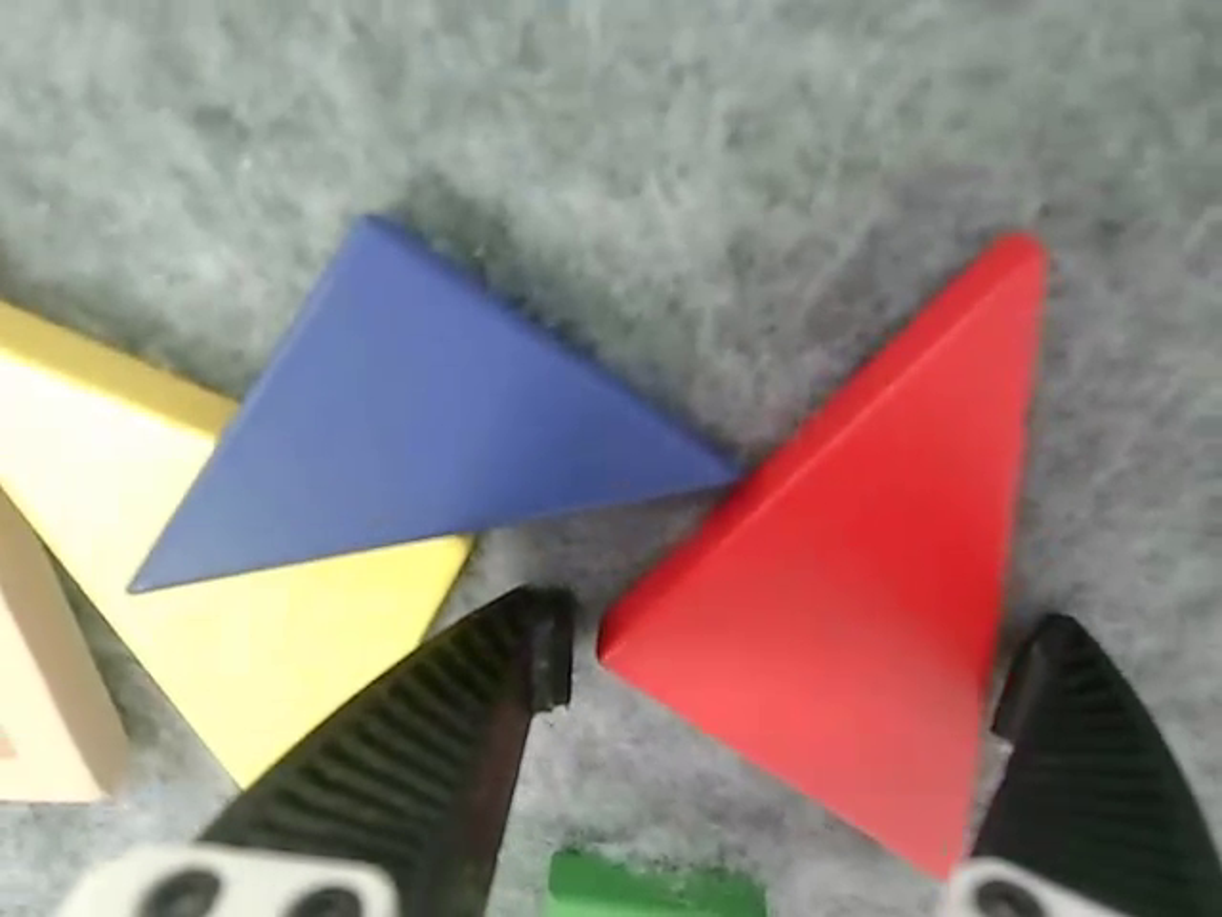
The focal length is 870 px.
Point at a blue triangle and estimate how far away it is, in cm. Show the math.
Position in the image: (413, 411)
Edges: (379, 217), (436, 535)
Size in the image = √((436 − 379)² + (535 − 217)²) = 323 px
Physical size ≈ 3.7 cm
Depth = focal length × physical size ÷ size in the image = 870 × 3.7 ÷ 323 = 10.0 cm
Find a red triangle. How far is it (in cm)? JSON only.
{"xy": [821, 625], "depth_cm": 11.3}
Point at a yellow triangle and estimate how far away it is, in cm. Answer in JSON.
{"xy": [256, 654], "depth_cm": 12.1}
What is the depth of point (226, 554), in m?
0.107
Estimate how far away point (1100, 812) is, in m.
0.083
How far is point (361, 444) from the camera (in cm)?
9.9
